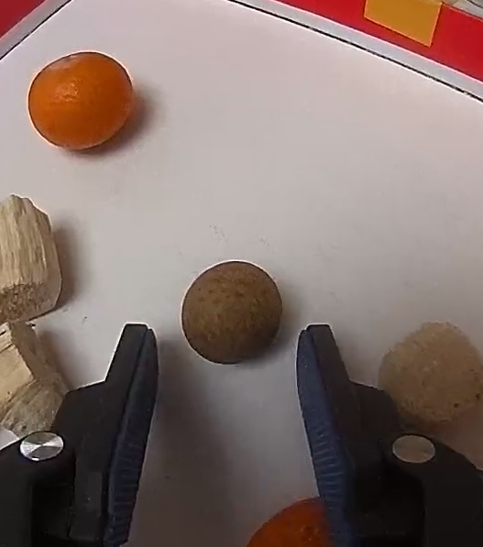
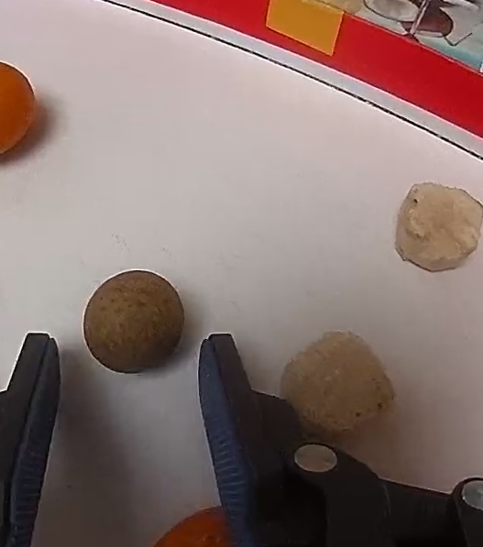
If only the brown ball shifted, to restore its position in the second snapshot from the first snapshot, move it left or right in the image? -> left
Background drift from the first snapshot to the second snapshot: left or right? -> left
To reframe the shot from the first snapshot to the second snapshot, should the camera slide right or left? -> right
